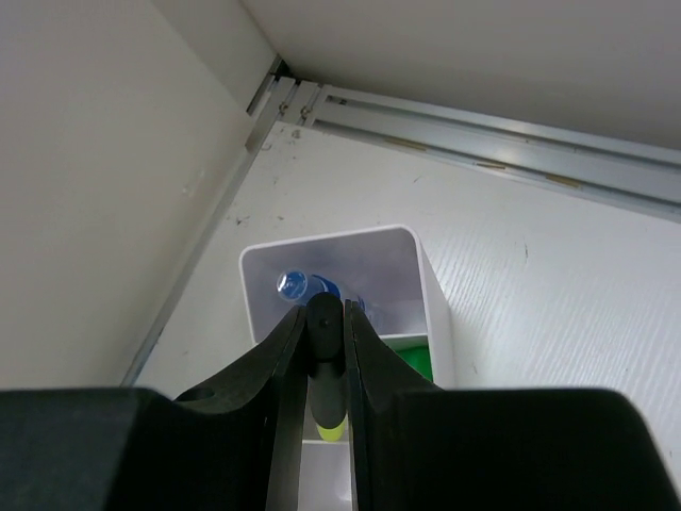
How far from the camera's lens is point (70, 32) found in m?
0.27

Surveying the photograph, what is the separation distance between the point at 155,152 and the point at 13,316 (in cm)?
16.3

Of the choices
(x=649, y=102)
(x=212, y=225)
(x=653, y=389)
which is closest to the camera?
(x=653, y=389)

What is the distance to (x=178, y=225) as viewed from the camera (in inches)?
15.73

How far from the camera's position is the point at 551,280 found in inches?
11.49

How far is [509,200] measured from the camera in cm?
32.0

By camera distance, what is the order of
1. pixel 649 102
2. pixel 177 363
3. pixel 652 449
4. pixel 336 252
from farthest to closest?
pixel 177 363 > pixel 649 102 > pixel 336 252 > pixel 652 449

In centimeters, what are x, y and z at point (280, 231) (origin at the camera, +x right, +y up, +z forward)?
(-5.7, 2.5, 38.6)

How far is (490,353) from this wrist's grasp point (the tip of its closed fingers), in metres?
0.18

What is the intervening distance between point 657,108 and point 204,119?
36.1cm

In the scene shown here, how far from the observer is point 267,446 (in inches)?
2.56

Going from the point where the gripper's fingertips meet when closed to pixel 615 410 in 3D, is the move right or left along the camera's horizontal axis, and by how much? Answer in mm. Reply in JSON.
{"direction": "right", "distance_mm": 26}

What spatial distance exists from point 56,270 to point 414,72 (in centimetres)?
33.6

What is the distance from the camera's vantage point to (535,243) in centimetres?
30.3

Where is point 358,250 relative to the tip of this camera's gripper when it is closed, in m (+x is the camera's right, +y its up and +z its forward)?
(0.013, 0.023, 0.063)

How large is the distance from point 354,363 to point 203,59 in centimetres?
35.9

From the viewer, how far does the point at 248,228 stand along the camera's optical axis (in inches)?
15.78

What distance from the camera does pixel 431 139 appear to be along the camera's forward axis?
0.37m

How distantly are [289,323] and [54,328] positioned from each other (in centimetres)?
29.7

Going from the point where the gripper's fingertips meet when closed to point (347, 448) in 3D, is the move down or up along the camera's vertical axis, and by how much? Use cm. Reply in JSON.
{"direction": "down", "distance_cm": 11.8}

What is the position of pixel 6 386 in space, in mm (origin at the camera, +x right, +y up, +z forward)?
(-252, -96, 312)

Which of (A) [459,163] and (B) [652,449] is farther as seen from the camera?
(A) [459,163]

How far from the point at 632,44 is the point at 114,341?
0.46 meters

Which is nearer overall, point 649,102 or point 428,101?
point 649,102

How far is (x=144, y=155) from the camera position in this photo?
34.5 cm

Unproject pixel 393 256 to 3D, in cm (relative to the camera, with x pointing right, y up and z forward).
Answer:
(2.6, 0.1, 21.6)
